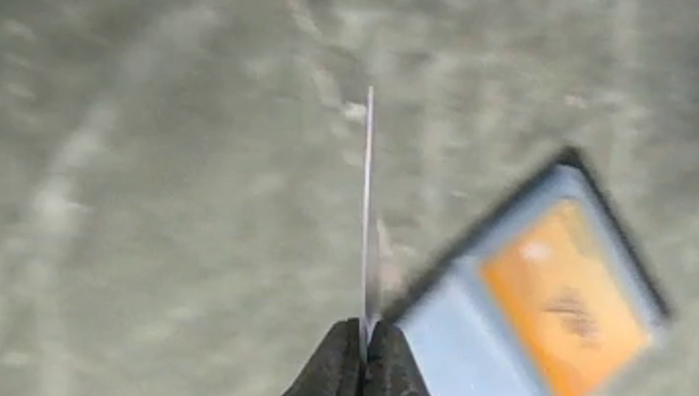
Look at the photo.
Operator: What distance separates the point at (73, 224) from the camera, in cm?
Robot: 30.8cm
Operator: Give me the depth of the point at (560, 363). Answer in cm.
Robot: 37.5cm
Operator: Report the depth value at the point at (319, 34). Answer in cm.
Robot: 34.2cm
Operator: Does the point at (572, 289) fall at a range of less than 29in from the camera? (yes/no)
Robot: yes
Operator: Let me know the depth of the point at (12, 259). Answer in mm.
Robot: 300mm
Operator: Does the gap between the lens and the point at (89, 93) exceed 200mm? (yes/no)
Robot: yes
